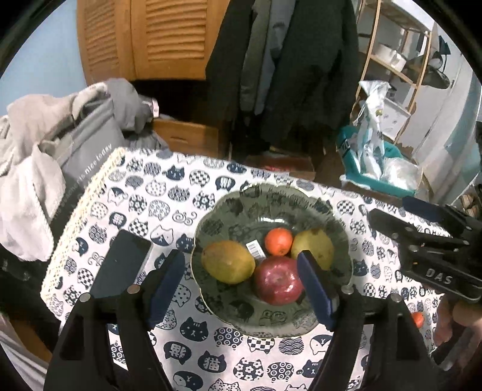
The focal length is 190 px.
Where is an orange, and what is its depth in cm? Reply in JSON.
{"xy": [278, 241], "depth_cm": 26.8}
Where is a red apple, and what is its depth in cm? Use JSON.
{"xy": [278, 285], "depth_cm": 21.6}
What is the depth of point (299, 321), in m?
0.234
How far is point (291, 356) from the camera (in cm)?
19.4
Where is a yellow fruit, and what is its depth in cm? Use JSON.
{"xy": [228, 261], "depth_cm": 22.5}
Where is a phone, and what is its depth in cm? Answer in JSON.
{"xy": [129, 251], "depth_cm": 26.3}
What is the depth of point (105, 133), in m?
0.334
